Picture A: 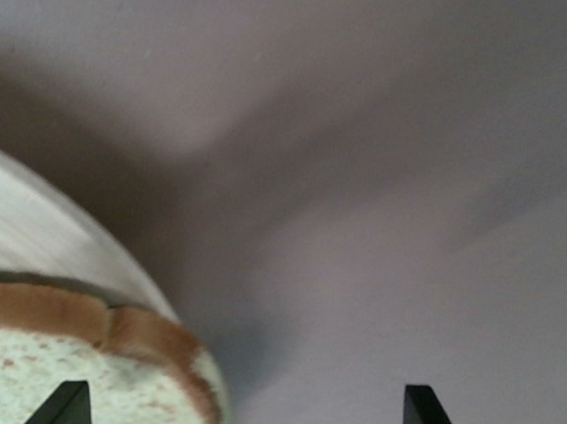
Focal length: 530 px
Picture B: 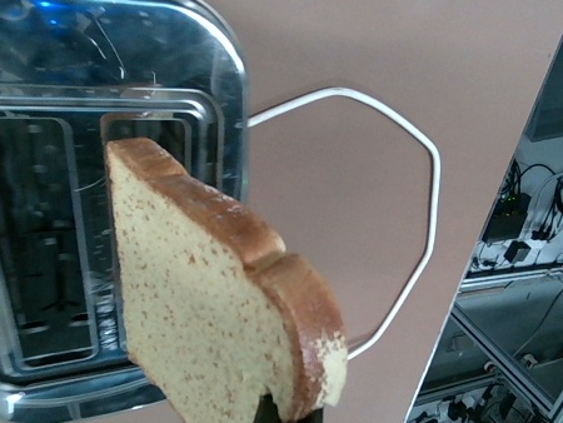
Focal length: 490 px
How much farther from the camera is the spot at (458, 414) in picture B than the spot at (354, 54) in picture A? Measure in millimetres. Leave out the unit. 2115
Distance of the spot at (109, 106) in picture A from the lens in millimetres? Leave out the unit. 180
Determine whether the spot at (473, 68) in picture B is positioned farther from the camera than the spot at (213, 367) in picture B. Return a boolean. true
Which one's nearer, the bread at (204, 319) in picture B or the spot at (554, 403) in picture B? bread at (204, 319) in picture B
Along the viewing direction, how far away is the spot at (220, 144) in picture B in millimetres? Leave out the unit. 251
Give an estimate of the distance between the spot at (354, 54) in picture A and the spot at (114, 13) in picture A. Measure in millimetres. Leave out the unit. 79
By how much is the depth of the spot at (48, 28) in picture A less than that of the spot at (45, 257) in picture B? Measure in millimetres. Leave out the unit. 86
